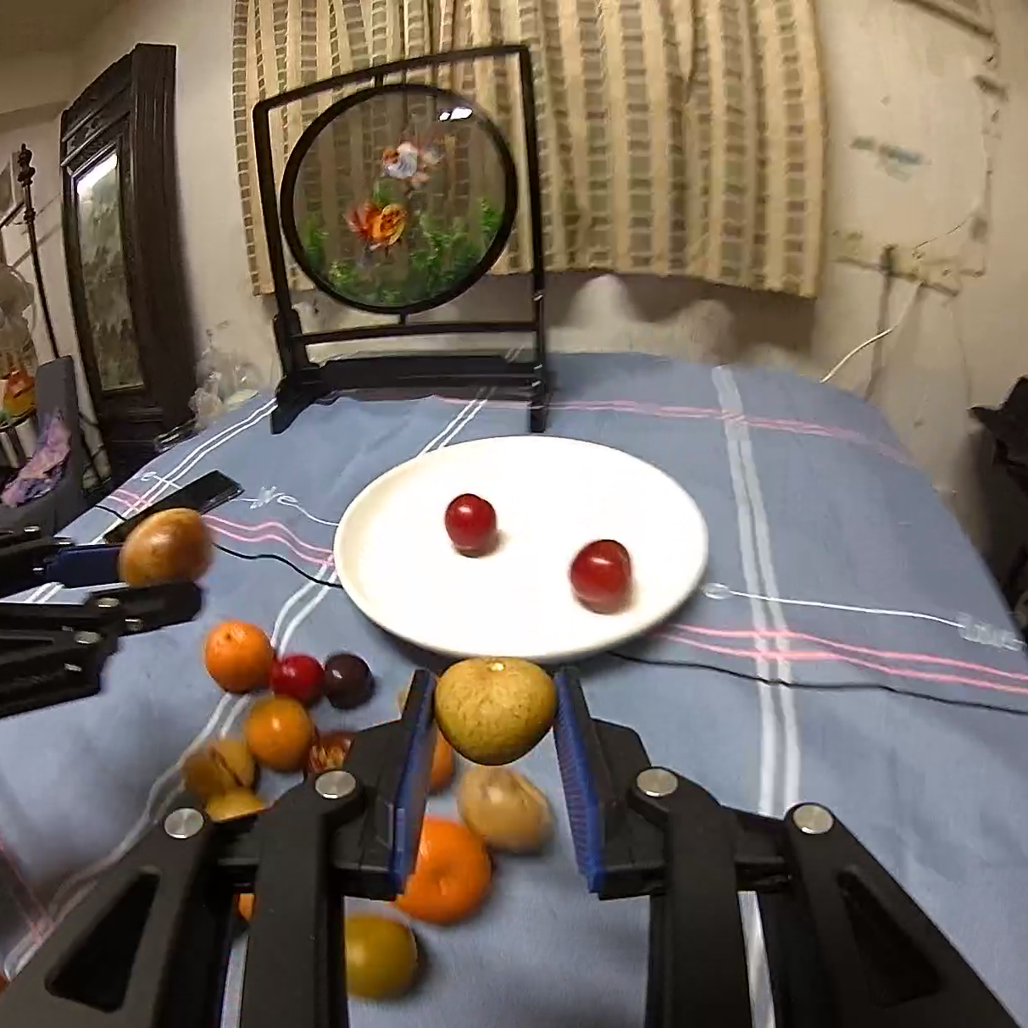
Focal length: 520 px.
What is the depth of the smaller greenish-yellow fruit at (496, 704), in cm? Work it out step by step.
Physical span ≈ 2.3 cm
Opposite edges: (496, 658), (496, 765)
Span in the image = 765 - 658 = 107 px
Depth = focal length * physical span / span in the image = 520 * 2.3 / 107 = 11.2 cm
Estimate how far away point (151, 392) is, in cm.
137.9
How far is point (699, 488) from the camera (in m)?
0.419
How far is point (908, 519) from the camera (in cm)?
35.6
